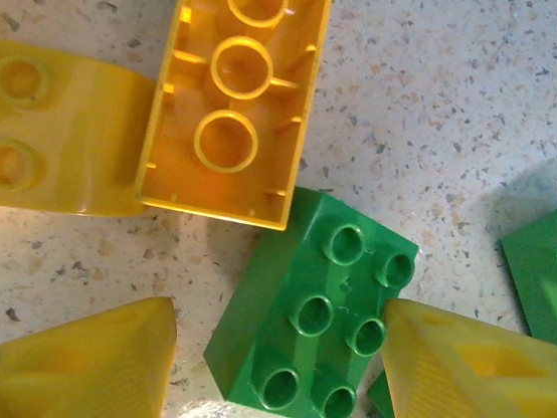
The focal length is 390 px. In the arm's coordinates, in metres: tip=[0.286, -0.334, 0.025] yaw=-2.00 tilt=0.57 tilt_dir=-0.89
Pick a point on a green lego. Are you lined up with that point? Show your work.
Green lego: pixel (312, 323)
Spot straight below the gripper: (276, 319)
Error right in the image ≈ 0.004 m
Error up in the image ≈ 0.003 m
Image right, in the arm's axes = (cos(yaw), sin(yaw)) = (cos(-2.00), sin(-2.00)) = (-0.416, -0.909)
Image up, in the arm's axes = (-sin(yaw), cos(yaw)) = (0.909, -0.416)
Move = error right * image right + error up * image up = 0.004 * (-0.416, -0.909) + 0.003 * (0.909, -0.416) = (0.001, -0.005) m
New position = tip + move = (0.286, -0.334) + (0.001, -0.005) = (0.287, -0.339) m
Distance to move = sqrt(0.001^2 + (-0.005)^2) = 0.005 m
Lined up (within 0.02 m)? 0.005 < 0.02, so yes
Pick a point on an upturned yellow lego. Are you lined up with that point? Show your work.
Upturned yellow lego: pixel (236, 86)
Spot straight below the gripper: (276, 319)
Error right in the image ≈ -0.011 m
Error up in the image ≈ 0.055 m
Image right, in the arm's axes = (cos(yaw), sin(yaw)) = (cos(-2.00), sin(-2.00)) = (-0.416, -0.909)
Image up, in the arm's axes = (-sin(yaw), cos(yaw)) = (0.909, -0.416)
Move = error right * image right + error up * image up = -0.011 * (-0.416, -0.909) + 0.055 * (0.909, -0.416) = (0.055, -0.013) m
New position = tip + move = (0.286, -0.334) + (0.055, -0.013) = (0.341, -0.347) m
Distance to move = sqrt(0.055^2 + (-0.013)^2) = 0.057 m
Lined up (within 0.02 m)? 0.057 >= 0.02, so no
